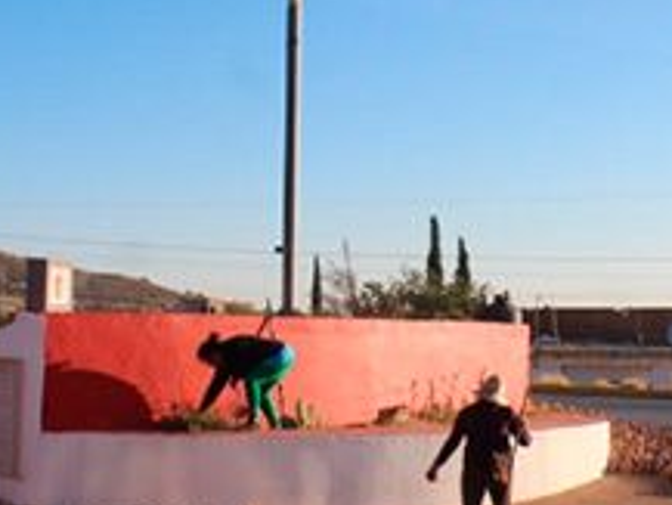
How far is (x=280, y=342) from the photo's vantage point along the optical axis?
14803 millimetres

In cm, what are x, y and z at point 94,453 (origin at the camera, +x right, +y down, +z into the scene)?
(-188, 157, 1354)

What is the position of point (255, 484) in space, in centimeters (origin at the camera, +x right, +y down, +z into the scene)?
(-63, 184, 1367)

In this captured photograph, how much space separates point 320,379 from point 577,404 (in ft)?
64.8

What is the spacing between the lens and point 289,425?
14967 mm

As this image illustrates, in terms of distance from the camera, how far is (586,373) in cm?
5661

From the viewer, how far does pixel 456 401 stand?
1744cm

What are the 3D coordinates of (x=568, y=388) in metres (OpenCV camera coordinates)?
(5.03, 2.95, 37.17)

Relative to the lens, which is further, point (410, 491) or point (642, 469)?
point (642, 469)

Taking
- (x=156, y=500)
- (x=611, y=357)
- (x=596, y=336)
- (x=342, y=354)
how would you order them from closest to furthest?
(x=156, y=500)
(x=342, y=354)
(x=611, y=357)
(x=596, y=336)

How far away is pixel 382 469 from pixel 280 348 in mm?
1335

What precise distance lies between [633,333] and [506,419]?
203 feet

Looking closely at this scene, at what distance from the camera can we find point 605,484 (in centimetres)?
1777

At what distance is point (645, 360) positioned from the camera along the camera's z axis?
60273 millimetres

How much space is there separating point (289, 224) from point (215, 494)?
4520mm

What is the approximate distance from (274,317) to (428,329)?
2.23m

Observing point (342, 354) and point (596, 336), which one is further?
point (596, 336)

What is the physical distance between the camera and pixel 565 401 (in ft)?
115

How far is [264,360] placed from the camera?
1451cm

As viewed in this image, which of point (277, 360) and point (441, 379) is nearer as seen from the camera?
point (277, 360)

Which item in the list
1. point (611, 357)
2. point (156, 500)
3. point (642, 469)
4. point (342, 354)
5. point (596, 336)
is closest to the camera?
point (156, 500)

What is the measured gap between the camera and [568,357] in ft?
203

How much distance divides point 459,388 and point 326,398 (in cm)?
223
